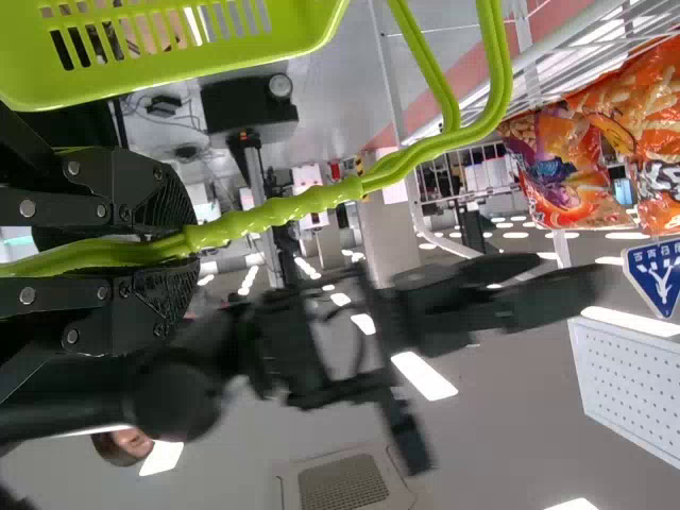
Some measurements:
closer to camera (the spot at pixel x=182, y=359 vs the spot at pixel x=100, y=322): spot at pixel x=100, y=322
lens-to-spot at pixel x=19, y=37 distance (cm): 26.4
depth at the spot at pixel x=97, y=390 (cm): 31.3
